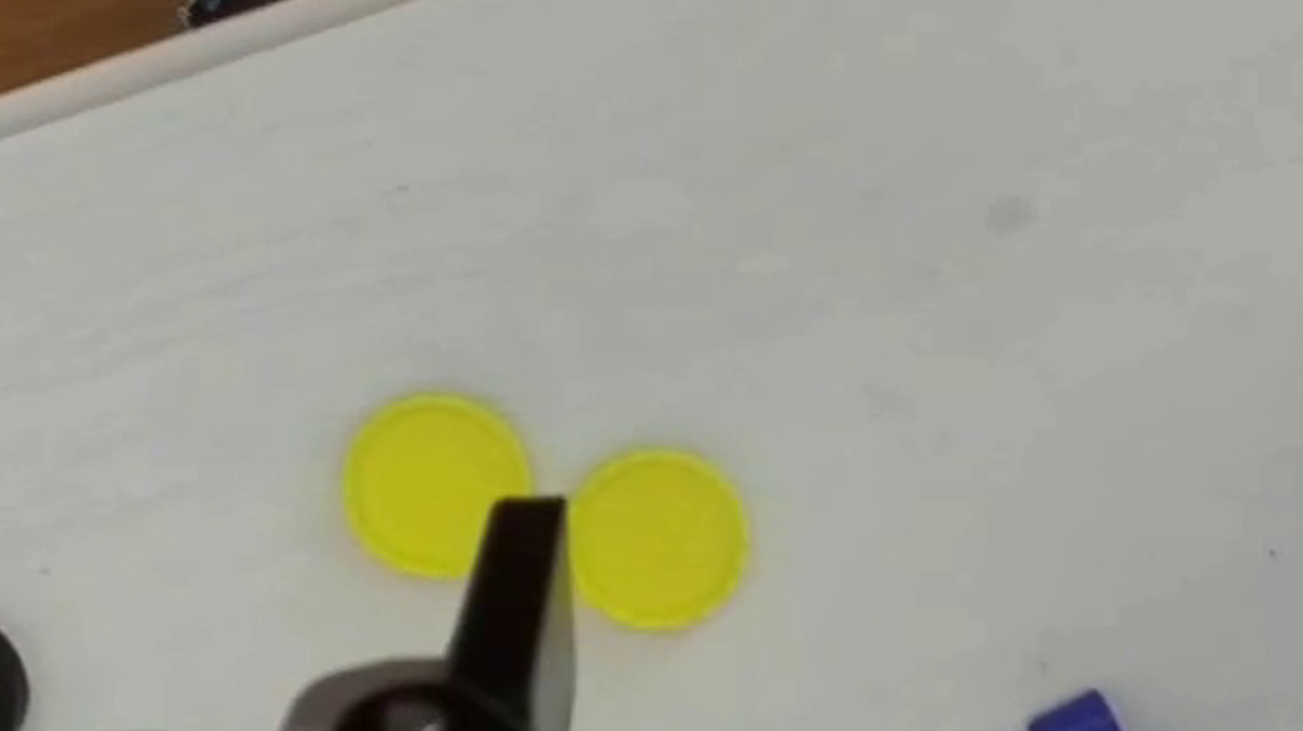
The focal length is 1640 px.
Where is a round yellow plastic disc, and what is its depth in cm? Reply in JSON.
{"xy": [438, 465], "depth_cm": 27.6}
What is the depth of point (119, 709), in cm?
28.7
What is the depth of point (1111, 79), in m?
0.274
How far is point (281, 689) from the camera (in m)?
0.287
